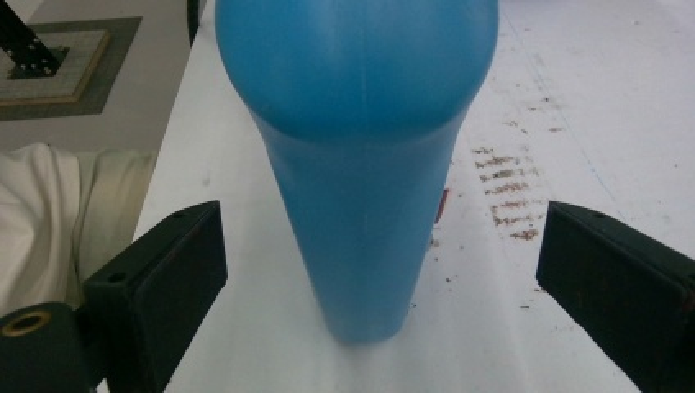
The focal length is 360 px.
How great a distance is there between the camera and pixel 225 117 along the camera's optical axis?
0.917ft

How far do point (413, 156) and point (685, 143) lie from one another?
0.954 feet

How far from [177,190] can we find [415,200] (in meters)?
0.210

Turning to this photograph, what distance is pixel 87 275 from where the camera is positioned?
1.129 feet

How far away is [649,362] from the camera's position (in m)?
0.066

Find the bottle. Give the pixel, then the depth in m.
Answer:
(361, 164), 0.061 m

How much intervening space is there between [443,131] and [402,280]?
6.5 cm

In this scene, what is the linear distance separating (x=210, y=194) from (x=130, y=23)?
1.782m

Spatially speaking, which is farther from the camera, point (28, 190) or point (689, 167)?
point (28, 190)

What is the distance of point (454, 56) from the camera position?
5.3cm

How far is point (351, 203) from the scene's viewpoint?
0.072 metres

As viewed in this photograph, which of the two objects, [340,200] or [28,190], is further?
[28,190]

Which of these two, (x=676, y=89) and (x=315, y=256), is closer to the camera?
(x=315, y=256)

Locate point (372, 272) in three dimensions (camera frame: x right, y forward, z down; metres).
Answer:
(0.007, 0.101, 0.022)

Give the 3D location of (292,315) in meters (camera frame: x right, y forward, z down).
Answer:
(-0.029, 0.192, 0.065)

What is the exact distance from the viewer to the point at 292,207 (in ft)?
0.271

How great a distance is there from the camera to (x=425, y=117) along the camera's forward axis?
0.180 ft

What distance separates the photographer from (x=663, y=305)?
2.47 inches
